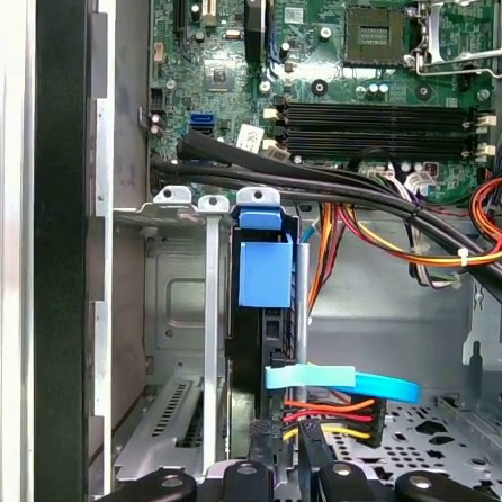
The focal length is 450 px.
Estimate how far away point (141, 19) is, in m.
0.291
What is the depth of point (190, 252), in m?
0.332
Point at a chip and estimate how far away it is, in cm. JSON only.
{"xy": [373, 28], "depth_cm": 31.4}
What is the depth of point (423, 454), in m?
0.255
